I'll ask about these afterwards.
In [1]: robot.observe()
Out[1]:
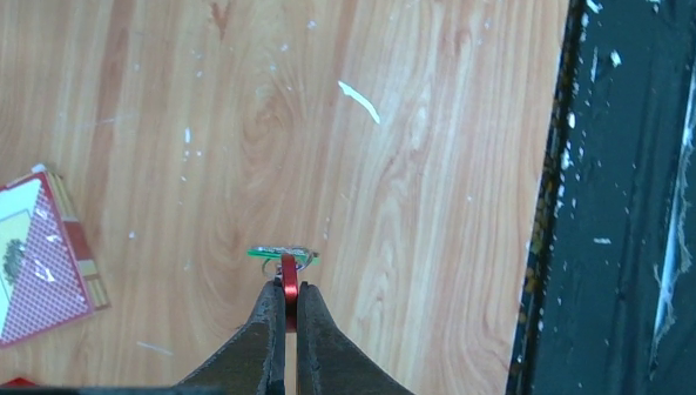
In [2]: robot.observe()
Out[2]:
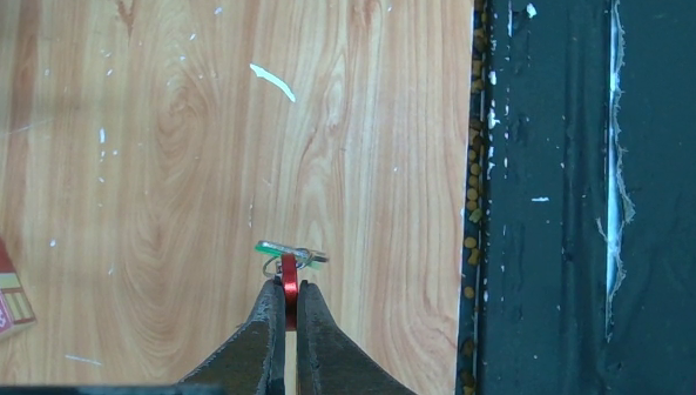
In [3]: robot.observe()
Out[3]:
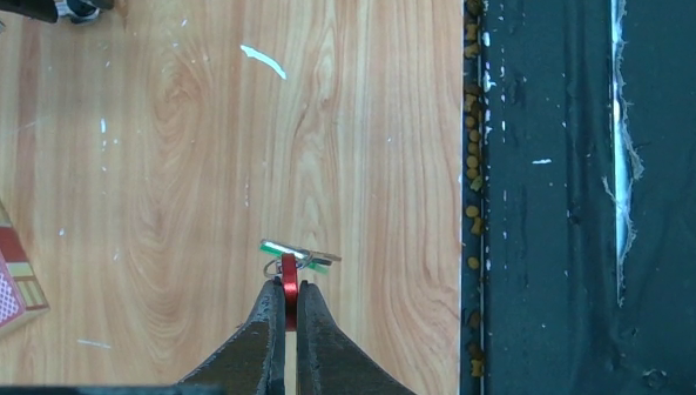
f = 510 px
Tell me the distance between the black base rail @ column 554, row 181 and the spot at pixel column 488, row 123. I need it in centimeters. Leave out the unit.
4.5
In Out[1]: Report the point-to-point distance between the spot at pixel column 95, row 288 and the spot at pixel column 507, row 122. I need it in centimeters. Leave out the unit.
26.4
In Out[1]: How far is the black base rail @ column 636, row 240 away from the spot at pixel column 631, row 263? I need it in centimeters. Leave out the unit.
1.3
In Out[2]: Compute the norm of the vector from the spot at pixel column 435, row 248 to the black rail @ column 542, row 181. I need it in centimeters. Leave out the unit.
6.7
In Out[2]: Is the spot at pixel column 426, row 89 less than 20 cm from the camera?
no
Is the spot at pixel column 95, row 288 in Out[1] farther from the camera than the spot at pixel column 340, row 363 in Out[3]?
yes
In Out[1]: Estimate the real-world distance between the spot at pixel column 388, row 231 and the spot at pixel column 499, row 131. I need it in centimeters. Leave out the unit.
8.6
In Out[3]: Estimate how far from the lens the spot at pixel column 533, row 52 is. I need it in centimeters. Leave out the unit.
28.1
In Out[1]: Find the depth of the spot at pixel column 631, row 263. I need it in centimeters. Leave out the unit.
30.3
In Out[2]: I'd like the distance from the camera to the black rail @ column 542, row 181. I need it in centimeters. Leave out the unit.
28.6
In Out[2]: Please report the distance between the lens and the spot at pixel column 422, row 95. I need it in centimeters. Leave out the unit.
29.2
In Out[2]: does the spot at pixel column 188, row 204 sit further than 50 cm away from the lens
no
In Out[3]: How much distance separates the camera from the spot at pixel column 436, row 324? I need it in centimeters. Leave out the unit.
26.9
